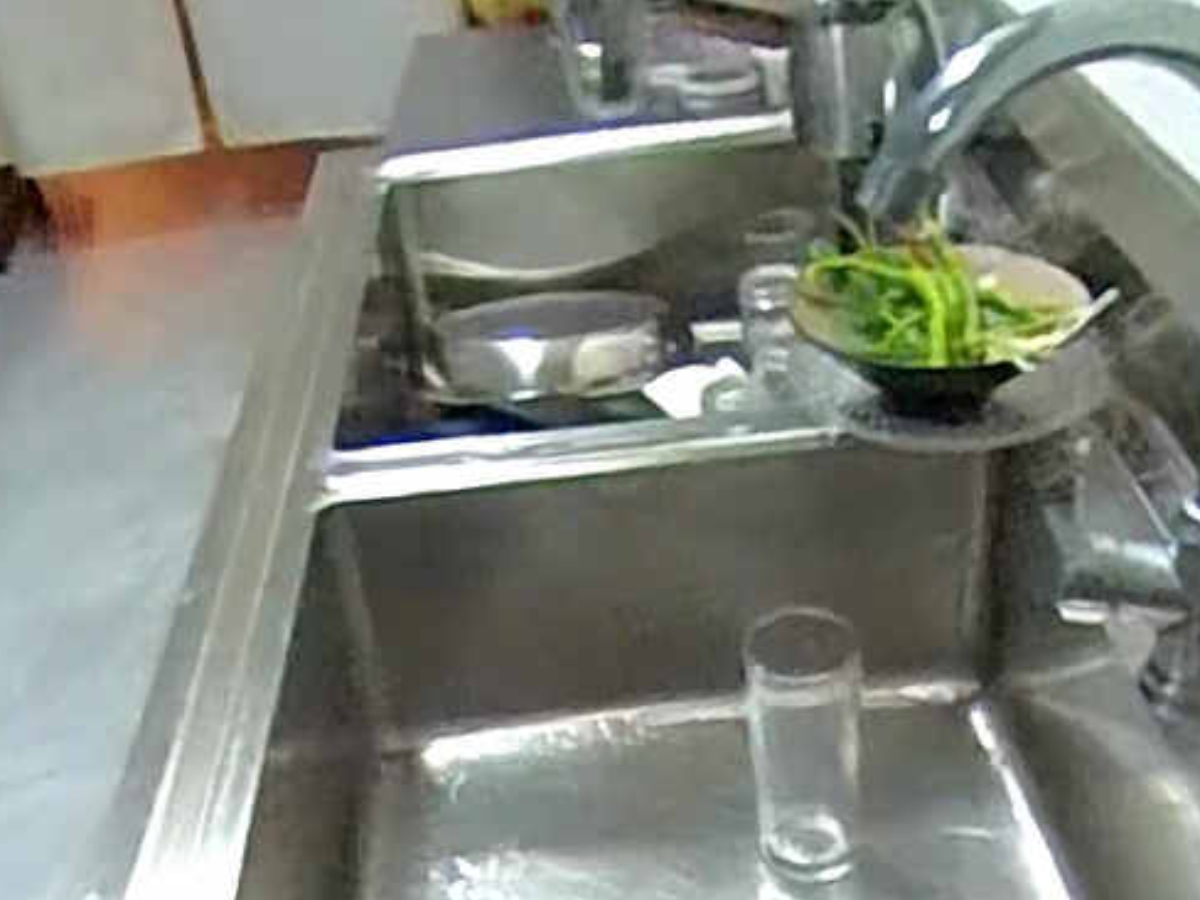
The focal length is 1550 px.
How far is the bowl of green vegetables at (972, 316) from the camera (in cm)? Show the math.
Endpoints: (821, 355), (1112, 290)
Physical size ≈ 18.3 cm
Apparent size = √((1112 - 821)² + (355 - 290)²) = 298 px
Depth = focal length × physical size / apparent size = 1550 × 18.3 / 298 = 95.2 cm
